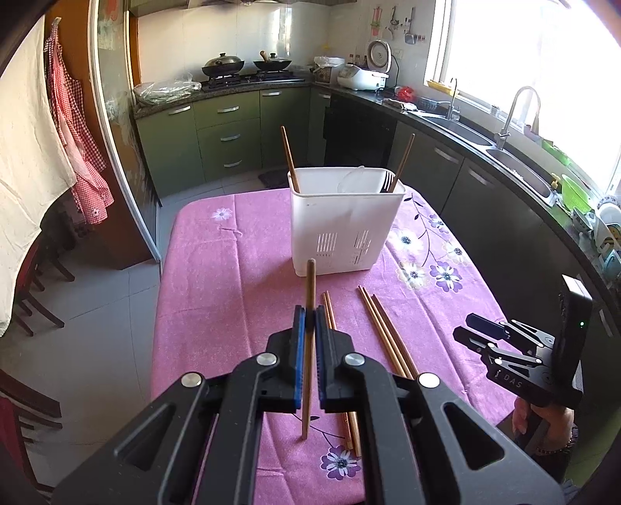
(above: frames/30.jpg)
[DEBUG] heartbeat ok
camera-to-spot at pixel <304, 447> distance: 21.0 cm
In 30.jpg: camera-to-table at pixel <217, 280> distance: 36.1 cm
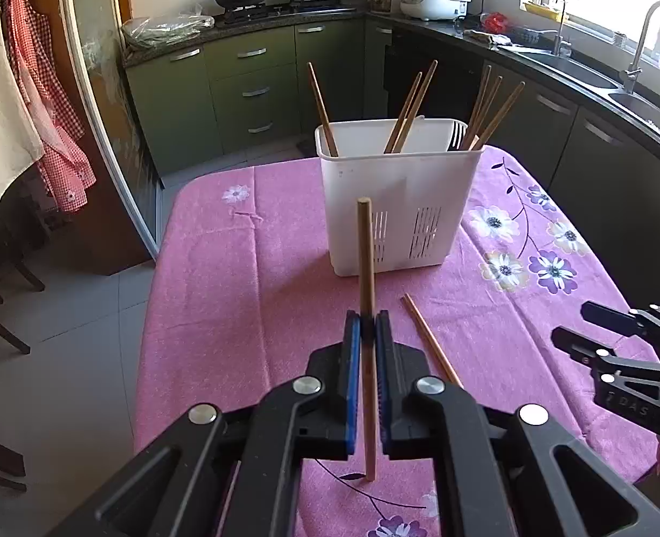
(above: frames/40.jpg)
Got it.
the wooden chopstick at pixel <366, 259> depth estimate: 11.8 cm
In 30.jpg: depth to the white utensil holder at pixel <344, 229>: 30.4 cm
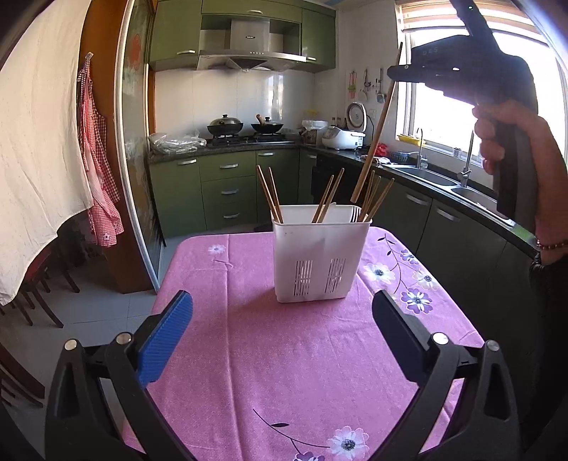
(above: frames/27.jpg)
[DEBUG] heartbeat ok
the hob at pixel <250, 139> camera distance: 185.7 cm
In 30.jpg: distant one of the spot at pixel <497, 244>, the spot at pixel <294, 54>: the spot at pixel <294, 54>
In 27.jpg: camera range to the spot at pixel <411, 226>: 94.0 cm
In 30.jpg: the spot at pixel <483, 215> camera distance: 75.8 cm
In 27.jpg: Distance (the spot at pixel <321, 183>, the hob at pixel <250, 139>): 80.9 cm
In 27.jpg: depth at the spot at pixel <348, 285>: 36.0 cm
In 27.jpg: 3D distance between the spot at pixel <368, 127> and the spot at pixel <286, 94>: 100.9 cm
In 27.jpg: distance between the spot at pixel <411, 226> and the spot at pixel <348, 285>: 79.0 cm
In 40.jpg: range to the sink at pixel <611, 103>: 57.1 cm
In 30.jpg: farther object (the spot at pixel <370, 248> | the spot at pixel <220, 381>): the spot at pixel <370, 248>
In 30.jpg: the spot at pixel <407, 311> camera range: 34.0 cm
